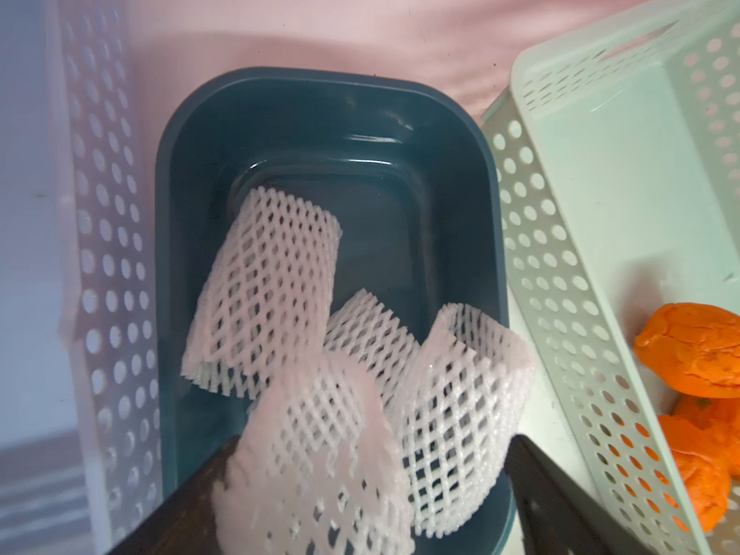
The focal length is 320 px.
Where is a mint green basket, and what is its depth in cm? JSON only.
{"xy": [652, 127], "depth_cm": 28.3}
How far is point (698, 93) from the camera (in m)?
0.276
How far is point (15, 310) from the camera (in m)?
0.168
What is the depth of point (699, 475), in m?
0.201
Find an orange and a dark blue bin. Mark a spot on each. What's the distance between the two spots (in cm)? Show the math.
Orange: pixel (702, 348), depth: about 21.8 cm
Dark blue bin: pixel (373, 147), depth: about 20.5 cm
Difference in the image plane: about 26.0 cm
Depth difference = 21.8 - 20.5 = 1.3 cm
Distance = sqrt(difference in the image plane^2 + depth difference^2) = sqrt(26.0^2 + 1.3^2) = 26.0 cm
